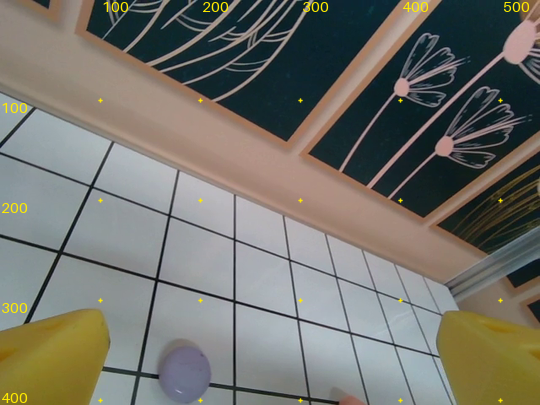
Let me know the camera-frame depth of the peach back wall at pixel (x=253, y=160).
55.6 cm
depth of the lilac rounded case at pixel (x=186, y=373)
30.5 cm
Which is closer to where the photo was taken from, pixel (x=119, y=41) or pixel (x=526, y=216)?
pixel (x=119, y=41)
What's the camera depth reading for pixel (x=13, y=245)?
30.9 cm
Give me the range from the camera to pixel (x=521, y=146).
57.5 cm
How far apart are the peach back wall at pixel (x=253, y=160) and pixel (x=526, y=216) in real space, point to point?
60.1 cm
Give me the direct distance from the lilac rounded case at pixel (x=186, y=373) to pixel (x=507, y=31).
56.8 cm
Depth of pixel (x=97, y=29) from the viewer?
40.8 cm
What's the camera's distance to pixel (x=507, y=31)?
44.1 cm
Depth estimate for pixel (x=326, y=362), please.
43.7 cm
